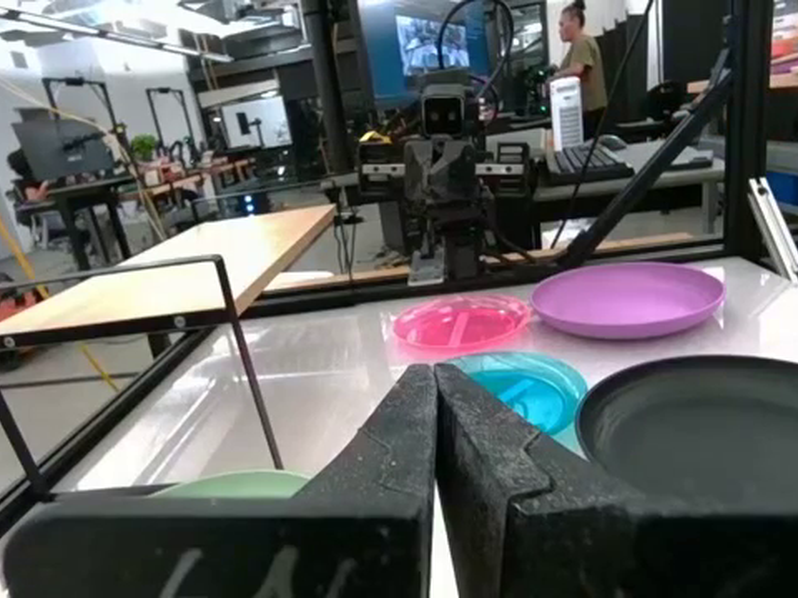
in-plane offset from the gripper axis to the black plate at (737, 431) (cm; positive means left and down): (-23, 15)
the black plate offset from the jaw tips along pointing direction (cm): 21
